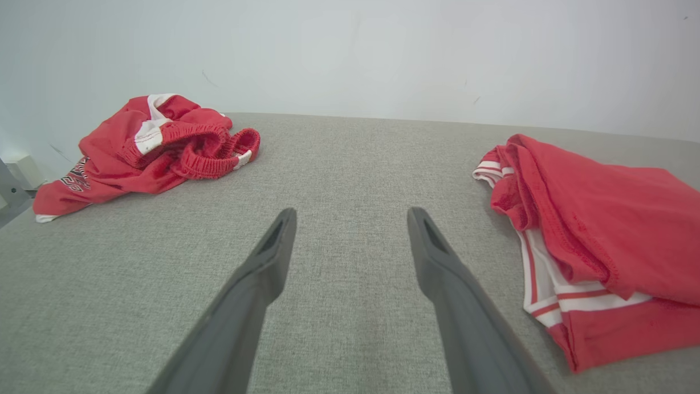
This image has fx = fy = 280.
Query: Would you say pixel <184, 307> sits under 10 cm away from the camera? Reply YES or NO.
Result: NO
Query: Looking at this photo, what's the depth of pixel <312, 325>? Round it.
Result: approx. 17 cm
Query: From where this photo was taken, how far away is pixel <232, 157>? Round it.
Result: approx. 28 cm
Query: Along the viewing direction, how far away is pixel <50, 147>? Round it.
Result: approx. 68 cm
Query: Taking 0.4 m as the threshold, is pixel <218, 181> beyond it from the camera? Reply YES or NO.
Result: NO
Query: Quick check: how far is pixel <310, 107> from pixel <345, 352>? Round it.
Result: approx. 55 cm
